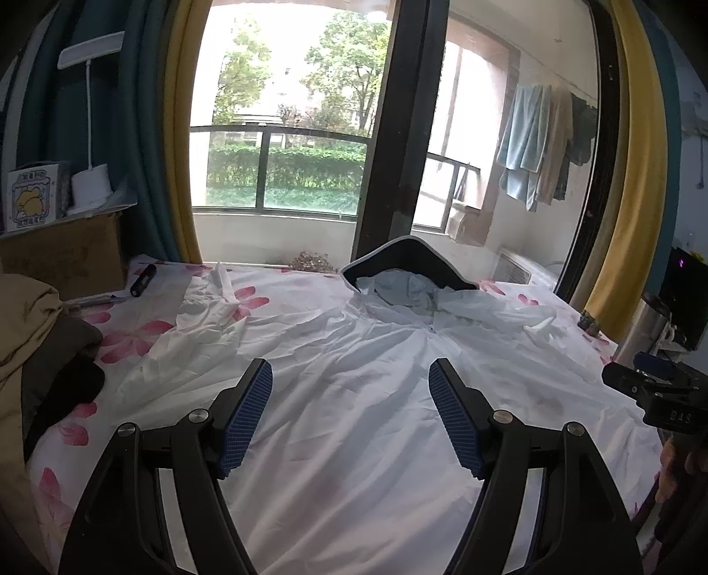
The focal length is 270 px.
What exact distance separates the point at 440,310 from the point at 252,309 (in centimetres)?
31.4

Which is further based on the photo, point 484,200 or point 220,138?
point 484,200

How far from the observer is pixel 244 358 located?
0.948 feet

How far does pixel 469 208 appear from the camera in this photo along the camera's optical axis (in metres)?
1.967

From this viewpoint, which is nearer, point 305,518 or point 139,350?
point 305,518

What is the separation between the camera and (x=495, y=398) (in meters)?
0.285

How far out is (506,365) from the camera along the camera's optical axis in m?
0.346

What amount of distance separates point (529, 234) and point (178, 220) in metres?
2.523

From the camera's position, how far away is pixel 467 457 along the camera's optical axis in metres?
0.069

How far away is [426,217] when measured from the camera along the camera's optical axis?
2156mm

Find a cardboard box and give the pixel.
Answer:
(67, 261)

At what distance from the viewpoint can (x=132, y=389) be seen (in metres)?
0.200

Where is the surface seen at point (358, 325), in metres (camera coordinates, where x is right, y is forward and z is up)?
(0.012, 0.392, -0.052)

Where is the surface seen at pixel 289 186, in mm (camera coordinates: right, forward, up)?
(-429, 1784, 719)

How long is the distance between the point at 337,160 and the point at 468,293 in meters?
1.600

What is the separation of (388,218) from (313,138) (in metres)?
1.441

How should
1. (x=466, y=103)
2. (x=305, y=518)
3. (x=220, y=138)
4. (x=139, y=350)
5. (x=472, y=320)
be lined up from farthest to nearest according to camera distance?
1. (x=466, y=103)
2. (x=220, y=138)
3. (x=472, y=320)
4. (x=139, y=350)
5. (x=305, y=518)

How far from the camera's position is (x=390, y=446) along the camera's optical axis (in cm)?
21.9

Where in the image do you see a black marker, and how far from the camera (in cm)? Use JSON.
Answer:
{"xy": [143, 279], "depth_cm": 35.3}
